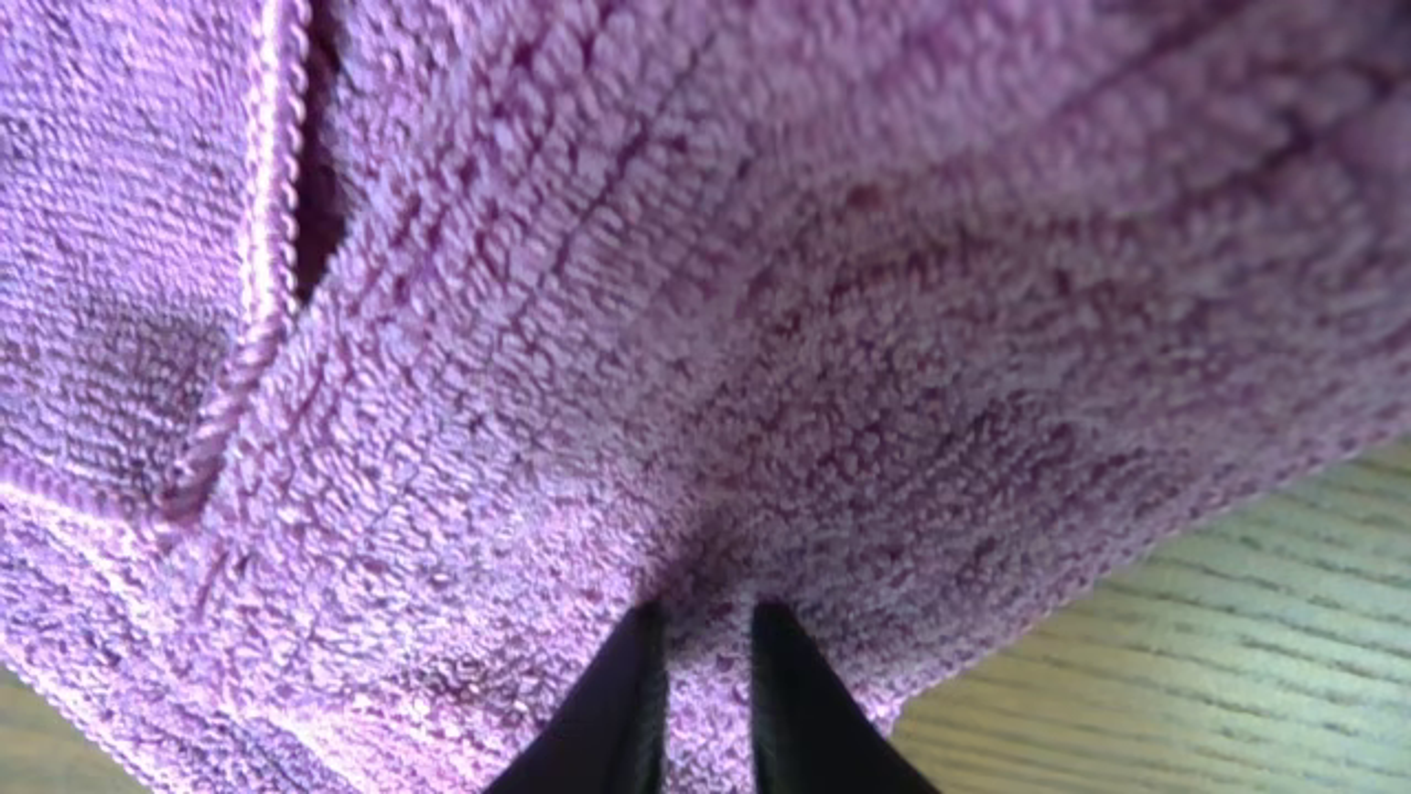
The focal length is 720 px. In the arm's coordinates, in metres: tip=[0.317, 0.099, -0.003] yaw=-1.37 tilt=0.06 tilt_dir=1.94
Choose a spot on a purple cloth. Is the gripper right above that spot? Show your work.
Purple cloth: pixel (845, 301)
Going straight down, the gripper lands at: (699, 637)
Gap right in the picture ≈ 0.015 m
Gap up in the picture ≈ 0.050 m
Picture right, in the arm's axes = (cos(yaw), sin(yaw)) = (cos(-1.37), sin(-1.37)) = (0.199, -0.980)
Picture up, in the arm's axes = (-sin(yaw), cos(yaw)) = (0.980, 0.199)
Move = gap right × picture right + gap up × picture up = 0.015 × (0.199, -0.980) + 0.050 × (0.980, 0.199) = (0.052, -0.005) m
Goal = tip + move = (0.317, 0.099) + (0.052, -0.005) = (0.369, 0.094) m
Distance to move = √(0.052² + (-0.005)²) = 0.052 m
Lined up (within 0.02 m)? 0.052 ≥ 0.02, so no
